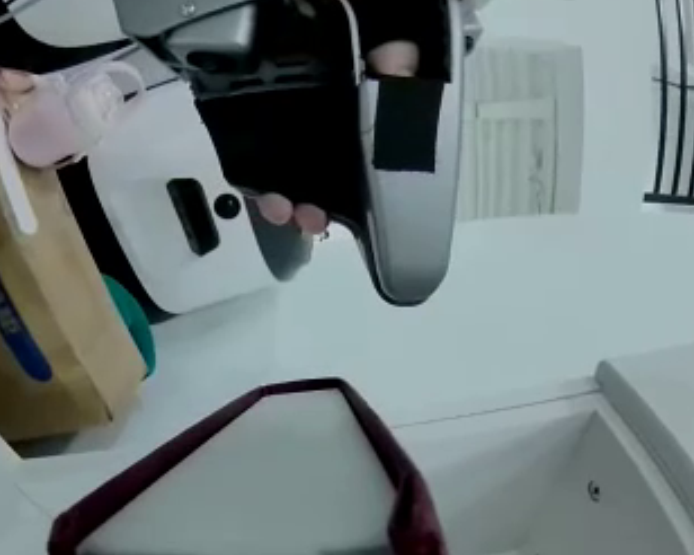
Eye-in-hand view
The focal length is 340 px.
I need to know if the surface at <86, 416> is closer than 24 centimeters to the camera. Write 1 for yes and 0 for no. 0
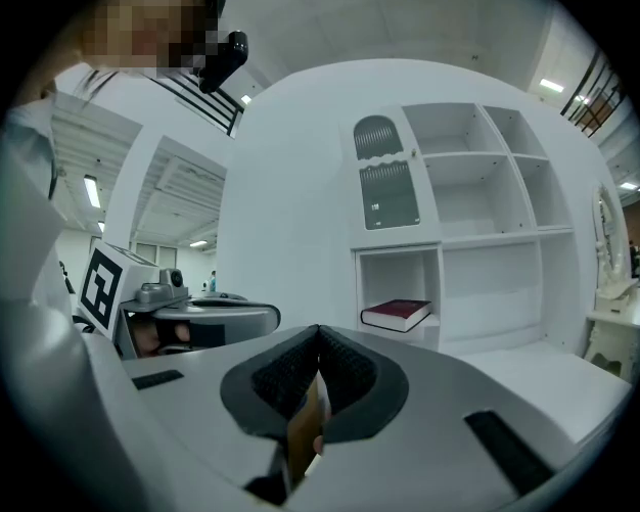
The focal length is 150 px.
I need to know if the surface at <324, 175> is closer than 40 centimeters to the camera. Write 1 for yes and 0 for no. 0
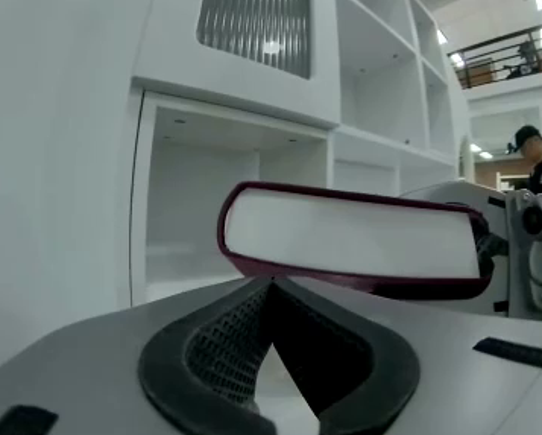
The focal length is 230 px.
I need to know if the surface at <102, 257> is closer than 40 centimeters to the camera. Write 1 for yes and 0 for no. 1
